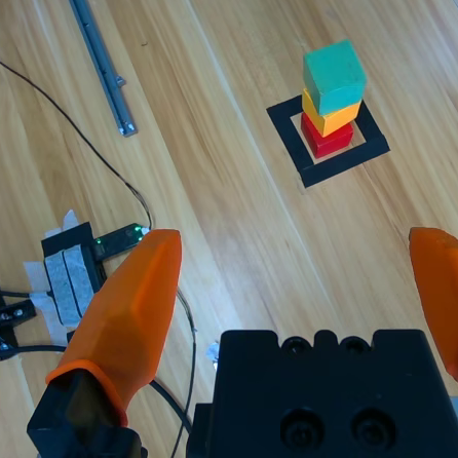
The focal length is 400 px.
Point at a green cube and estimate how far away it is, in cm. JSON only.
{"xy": [334, 75], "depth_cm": 32.6}
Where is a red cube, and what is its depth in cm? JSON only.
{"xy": [322, 145], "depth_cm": 41.2}
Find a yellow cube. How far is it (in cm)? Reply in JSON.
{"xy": [329, 123], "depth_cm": 37.2}
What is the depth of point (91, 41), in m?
0.46
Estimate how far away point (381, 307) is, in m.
0.41
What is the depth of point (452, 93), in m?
0.45
